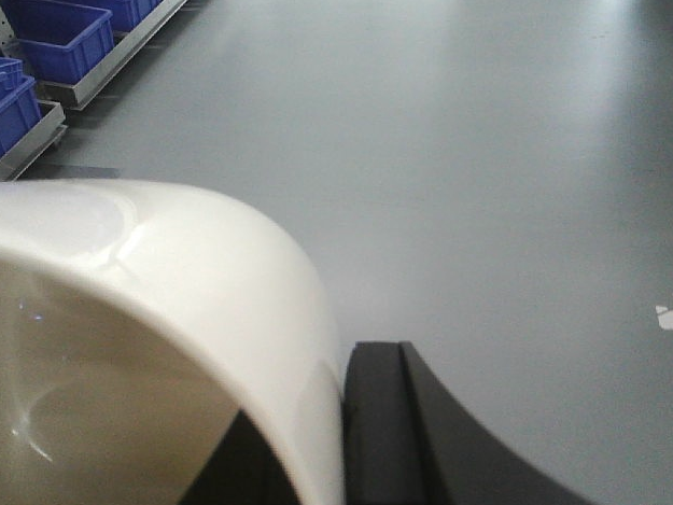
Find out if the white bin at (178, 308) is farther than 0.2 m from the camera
no
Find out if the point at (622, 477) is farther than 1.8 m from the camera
no
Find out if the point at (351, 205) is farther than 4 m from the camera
no
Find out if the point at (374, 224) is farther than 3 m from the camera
no
